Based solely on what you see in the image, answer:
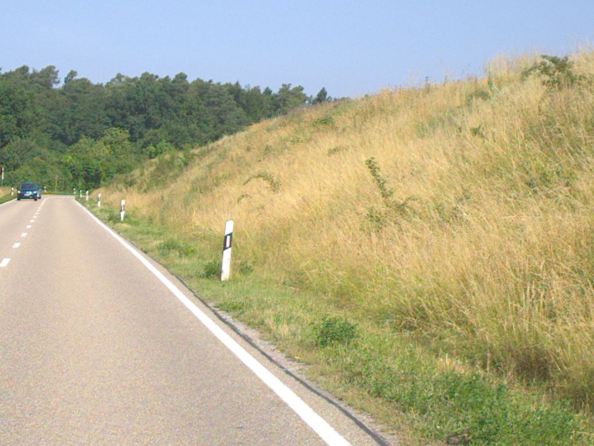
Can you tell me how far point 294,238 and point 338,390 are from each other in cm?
2721

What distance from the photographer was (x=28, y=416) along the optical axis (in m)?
14.1

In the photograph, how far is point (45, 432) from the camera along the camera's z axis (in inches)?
524

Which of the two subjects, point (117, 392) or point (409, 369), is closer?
point (117, 392)

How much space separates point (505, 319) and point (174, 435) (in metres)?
7.33

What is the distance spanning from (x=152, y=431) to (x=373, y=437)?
1.38 m

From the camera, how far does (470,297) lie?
22989 mm

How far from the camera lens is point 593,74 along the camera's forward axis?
130 feet

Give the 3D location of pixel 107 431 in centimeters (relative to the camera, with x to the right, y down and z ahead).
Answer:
(-118, 129, 1342)

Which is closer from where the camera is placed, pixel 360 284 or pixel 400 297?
pixel 400 297

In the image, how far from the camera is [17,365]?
18042 millimetres

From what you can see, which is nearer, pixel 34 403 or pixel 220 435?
pixel 220 435

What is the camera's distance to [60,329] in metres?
22.5

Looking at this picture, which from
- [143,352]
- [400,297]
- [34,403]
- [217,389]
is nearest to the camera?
[34,403]

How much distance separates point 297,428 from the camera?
1384 cm

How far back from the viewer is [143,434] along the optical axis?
43.6ft

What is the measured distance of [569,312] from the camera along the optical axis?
20.4 m

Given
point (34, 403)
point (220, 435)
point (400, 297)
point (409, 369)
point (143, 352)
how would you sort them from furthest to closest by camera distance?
point (400, 297) > point (143, 352) > point (409, 369) > point (34, 403) > point (220, 435)

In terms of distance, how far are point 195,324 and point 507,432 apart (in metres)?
11.4

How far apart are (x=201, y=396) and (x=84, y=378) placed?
1494mm

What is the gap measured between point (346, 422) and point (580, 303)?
12.3 feet

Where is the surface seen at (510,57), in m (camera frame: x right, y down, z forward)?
(5.14, -3.98, 52.64)

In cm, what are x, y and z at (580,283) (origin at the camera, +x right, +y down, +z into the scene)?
(265, 56, 2049)
